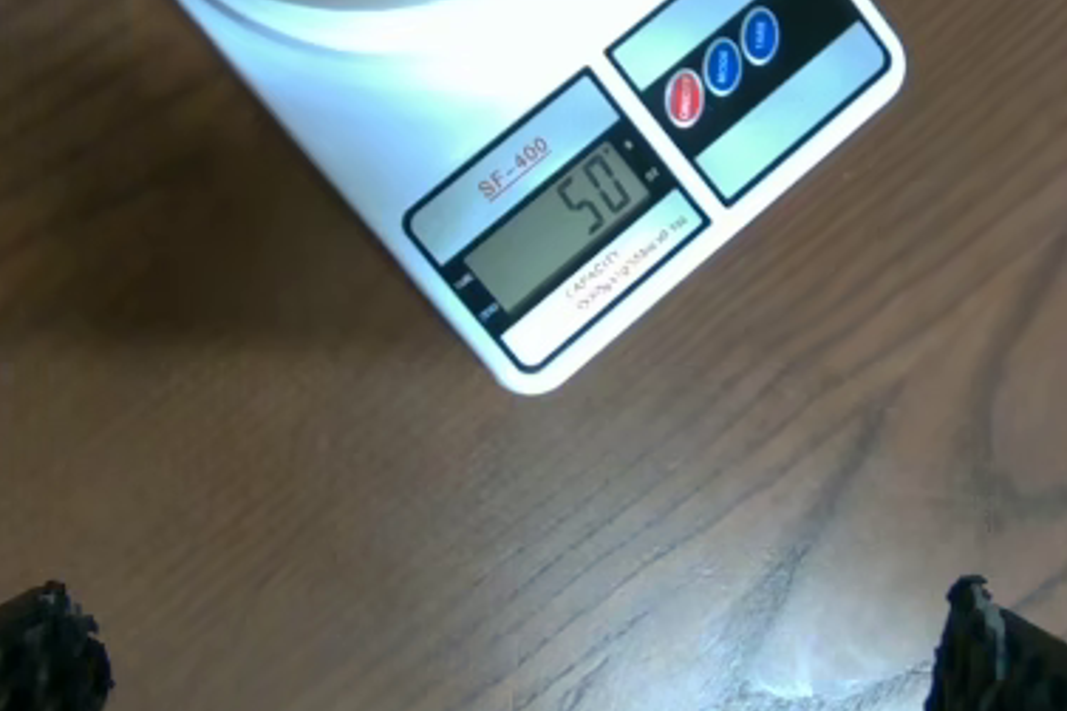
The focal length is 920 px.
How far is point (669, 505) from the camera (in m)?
0.264
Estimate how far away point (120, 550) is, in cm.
25.2
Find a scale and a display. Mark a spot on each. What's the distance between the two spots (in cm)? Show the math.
Scale: pixel (558, 126), depth ≈ 25.2 cm
Display: pixel (578, 211), depth ≈ 25.3 cm
Gap in the image plane ≈ 2.4 cm
Depth gap = 25.3 - 25.2 = 0.1 cm
Distance = sqrt(gap in the image plane^2 + depth gap^2) = sqrt(2.4^2 + 0.1^2) = 2.4 cm
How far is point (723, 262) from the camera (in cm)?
27.1
